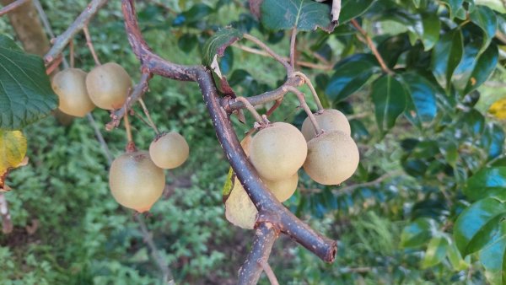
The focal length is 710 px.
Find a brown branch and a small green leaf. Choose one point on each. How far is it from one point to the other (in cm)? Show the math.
Brown branch: at (372, 47), depth ≈ 102.6 cm
Small green leaf: at (388, 101), depth ≈ 96.9 cm
Difference in the image plane ≈ 8.2 cm
Depth difference = 102.6 - 96.9 = 5.7 cm
Distance = √(difference in the image plane² + depth difference²) = √(8.2² + 5.7²) = 10.0 cm
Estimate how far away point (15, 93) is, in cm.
77.9
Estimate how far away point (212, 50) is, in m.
0.735
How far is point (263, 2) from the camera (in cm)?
84.6
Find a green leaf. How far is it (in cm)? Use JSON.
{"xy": [447, 56], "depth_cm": 95.1}
